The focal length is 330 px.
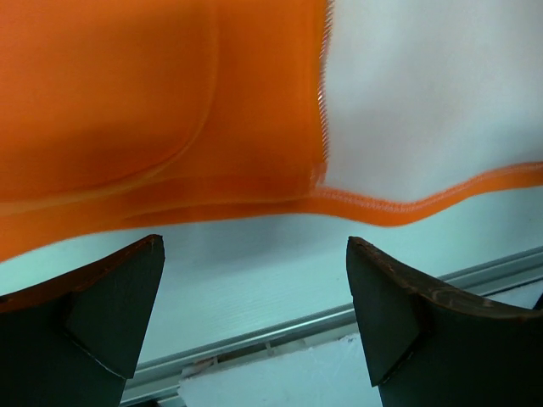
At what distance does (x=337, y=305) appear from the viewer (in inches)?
11.22

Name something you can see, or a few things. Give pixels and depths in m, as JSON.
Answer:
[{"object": "hem", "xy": [254, 208], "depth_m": 0.199}]

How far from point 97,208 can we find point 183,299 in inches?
3.98

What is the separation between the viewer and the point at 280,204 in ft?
0.664

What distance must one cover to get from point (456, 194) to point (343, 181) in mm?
91

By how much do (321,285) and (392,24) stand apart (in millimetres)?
185

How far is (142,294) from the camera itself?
0.125 meters

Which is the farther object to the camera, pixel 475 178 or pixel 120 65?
pixel 475 178

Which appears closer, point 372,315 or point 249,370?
point 372,315

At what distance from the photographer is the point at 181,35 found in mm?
128

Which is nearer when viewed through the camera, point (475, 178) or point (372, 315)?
point (372, 315)

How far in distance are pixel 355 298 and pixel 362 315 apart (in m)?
0.012

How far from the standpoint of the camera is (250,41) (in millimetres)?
139

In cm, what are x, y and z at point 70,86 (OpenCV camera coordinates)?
(-7.6, -4.7, 12.9)

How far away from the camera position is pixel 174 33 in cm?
12.7

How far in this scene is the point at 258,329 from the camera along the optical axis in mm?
281

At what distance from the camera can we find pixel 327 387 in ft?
1.174

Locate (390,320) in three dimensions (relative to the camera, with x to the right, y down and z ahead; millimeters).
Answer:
(36, 33, 95)
